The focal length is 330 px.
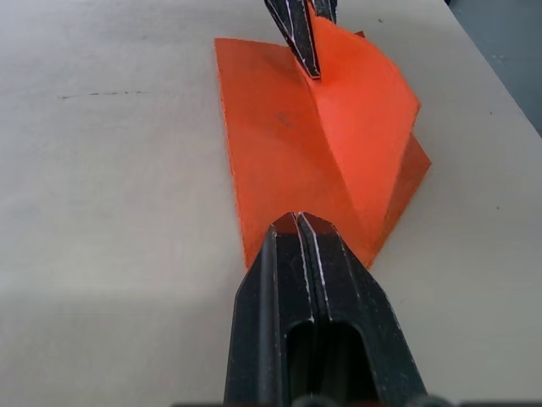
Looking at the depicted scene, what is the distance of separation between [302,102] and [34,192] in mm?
101

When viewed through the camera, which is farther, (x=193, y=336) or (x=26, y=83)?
(x=26, y=83)

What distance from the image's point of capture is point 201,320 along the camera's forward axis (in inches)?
3.31

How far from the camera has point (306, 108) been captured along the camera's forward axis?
0.134 metres

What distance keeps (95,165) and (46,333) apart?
5.5cm

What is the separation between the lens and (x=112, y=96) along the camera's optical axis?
13.3 centimetres

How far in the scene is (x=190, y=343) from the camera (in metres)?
0.080

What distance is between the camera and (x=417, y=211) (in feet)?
0.369

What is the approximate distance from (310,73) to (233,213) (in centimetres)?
6.3

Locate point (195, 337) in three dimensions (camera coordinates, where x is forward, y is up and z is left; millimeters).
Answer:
(82, -33, 19)

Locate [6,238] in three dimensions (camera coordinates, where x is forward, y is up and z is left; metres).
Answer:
(0.092, -0.010, 0.074)

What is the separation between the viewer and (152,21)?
0.547 feet

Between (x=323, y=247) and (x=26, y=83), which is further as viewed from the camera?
(x=26, y=83)

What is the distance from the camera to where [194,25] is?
16.4 cm

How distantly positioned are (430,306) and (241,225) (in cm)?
5.9

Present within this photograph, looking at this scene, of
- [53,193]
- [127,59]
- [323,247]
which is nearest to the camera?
[323,247]

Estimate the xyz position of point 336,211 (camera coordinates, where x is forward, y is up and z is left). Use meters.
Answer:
(0.109, -0.003, -0.021)

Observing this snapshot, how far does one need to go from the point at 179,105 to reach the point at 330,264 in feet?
0.307

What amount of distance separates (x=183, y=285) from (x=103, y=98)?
87 mm

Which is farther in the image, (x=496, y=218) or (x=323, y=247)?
(x=496, y=218)

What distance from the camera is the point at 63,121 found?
122 millimetres

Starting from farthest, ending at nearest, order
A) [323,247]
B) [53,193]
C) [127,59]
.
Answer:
[127,59] → [53,193] → [323,247]

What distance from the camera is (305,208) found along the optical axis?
0.108 m
